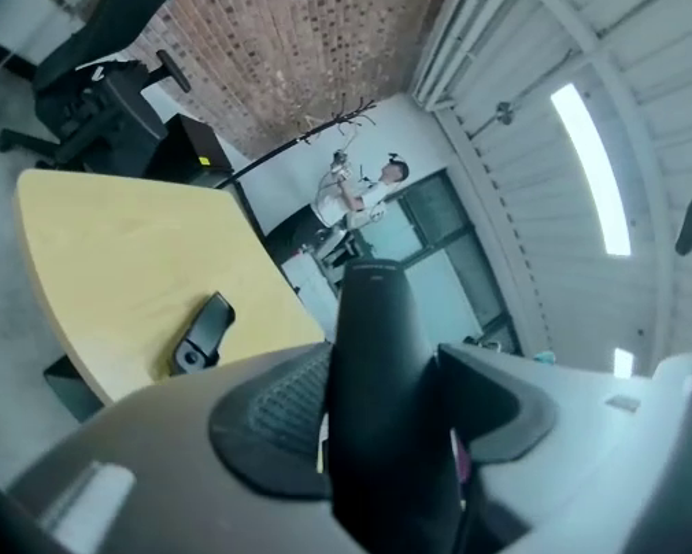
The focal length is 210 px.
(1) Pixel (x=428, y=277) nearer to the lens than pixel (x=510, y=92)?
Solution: No.
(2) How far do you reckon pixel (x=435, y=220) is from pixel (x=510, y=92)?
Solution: Roughly 5.9 ft.
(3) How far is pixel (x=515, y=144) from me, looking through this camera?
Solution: Roughly 4.5 ft.
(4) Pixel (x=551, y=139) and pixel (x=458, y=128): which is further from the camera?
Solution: Pixel (x=458, y=128).
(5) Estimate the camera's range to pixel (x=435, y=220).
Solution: Roughly 8.5 ft.
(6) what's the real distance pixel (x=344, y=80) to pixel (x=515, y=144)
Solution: Roughly 6.0 ft.
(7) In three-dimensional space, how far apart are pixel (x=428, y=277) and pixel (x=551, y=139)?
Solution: Roughly 7.2 ft.
